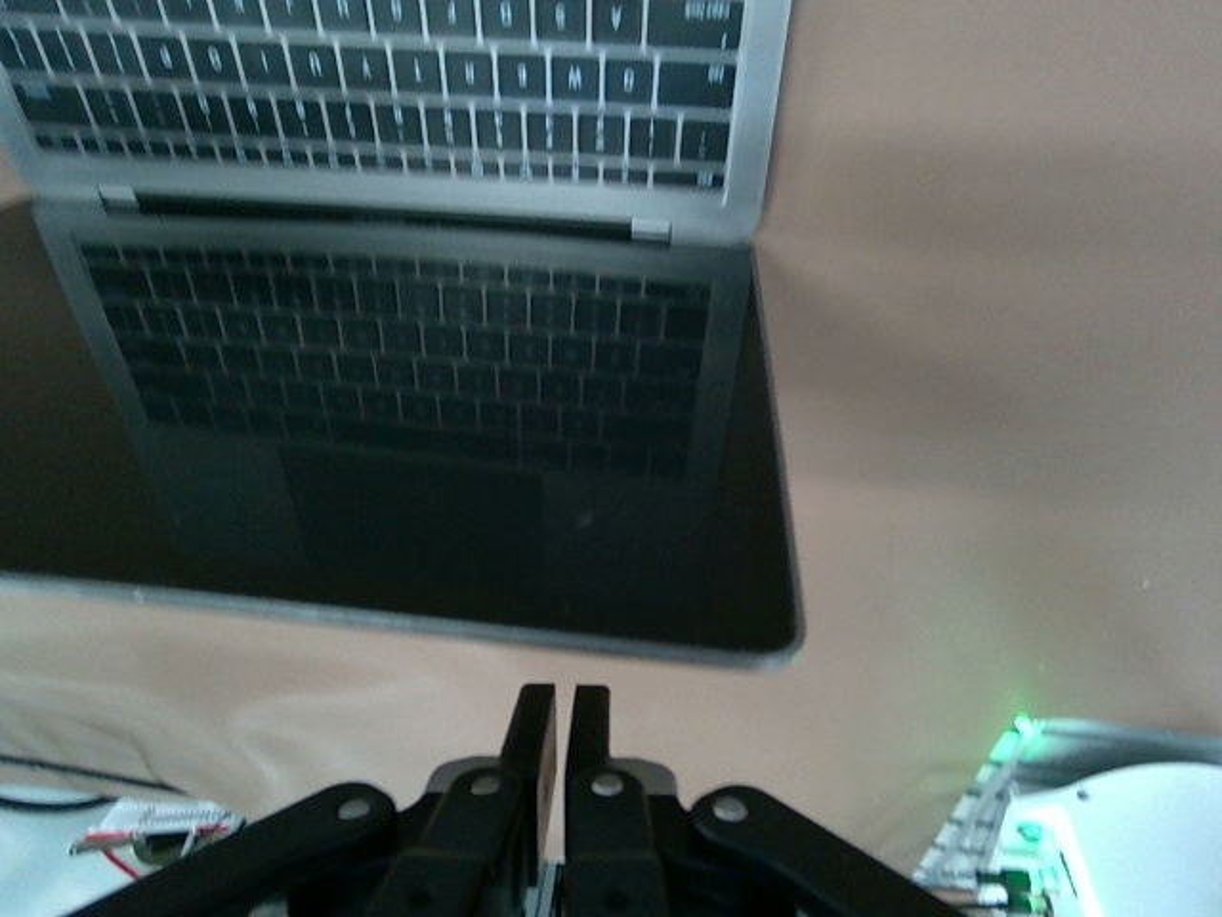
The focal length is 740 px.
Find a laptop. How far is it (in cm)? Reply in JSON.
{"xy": [401, 262], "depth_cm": 26.8}
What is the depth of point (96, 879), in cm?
63.7
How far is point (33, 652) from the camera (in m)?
0.523
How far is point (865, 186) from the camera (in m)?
0.279
